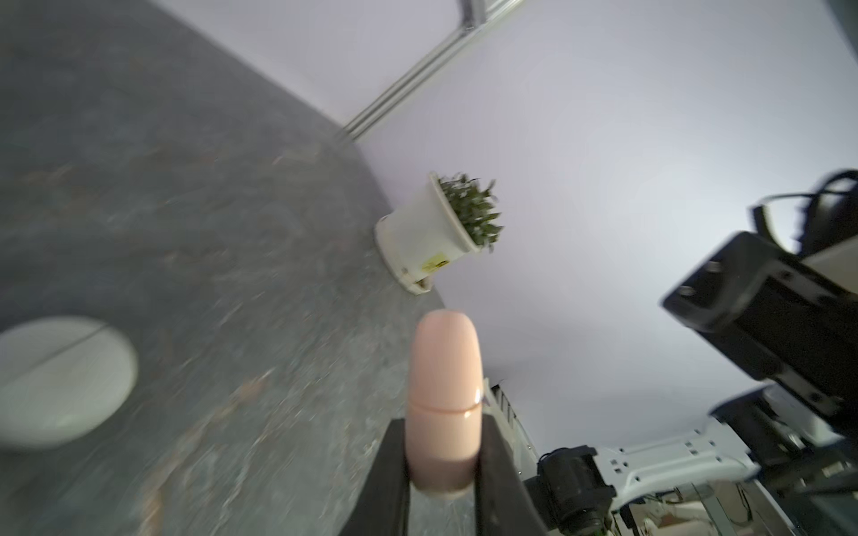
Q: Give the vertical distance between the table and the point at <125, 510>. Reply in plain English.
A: It's 0.0 cm up.
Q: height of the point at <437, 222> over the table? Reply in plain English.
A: Its height is 11.3 cm.
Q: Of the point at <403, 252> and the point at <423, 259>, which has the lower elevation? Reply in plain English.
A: The point at <403, 252> is lower.
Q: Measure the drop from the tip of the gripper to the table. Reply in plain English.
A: The tips are 15.3 cm up.
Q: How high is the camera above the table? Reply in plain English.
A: The camera is at 20.3 cm.
